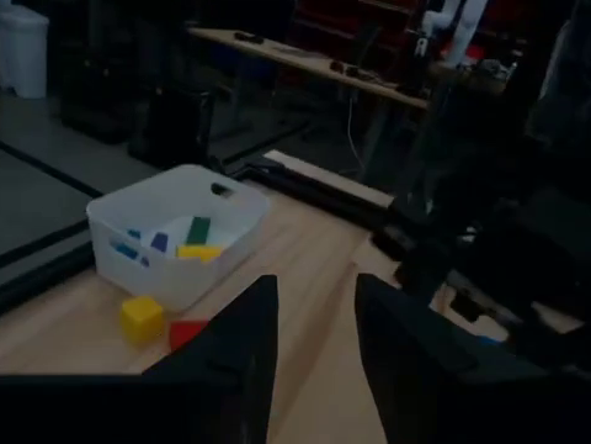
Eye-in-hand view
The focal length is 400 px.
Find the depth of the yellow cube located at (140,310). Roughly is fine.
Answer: Its depth is about 38 cm.
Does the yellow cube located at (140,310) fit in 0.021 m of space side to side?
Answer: nope
